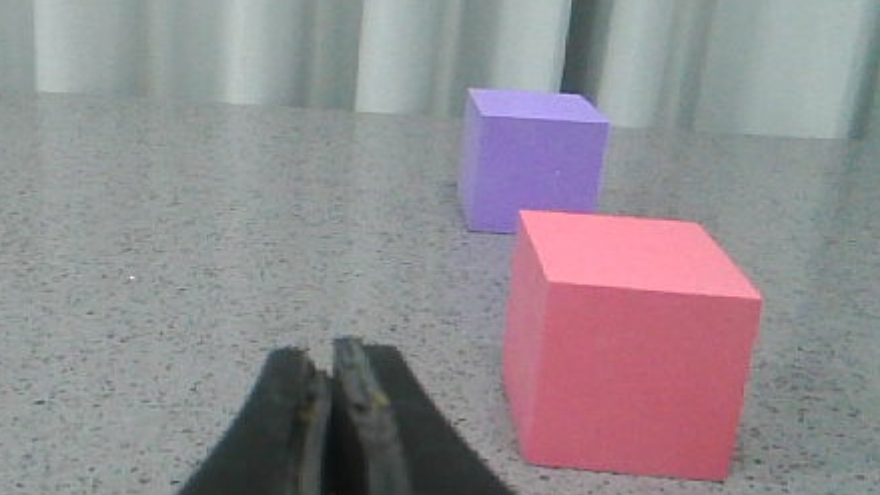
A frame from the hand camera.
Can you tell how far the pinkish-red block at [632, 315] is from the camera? From the lens, the pinkish-red block at [632, 315] is about 28.1 centimetres away.
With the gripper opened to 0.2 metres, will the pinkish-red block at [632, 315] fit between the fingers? yep
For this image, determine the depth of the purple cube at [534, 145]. The camera is separated from the purple cube at [534, 145] by 47.3 centimetres.
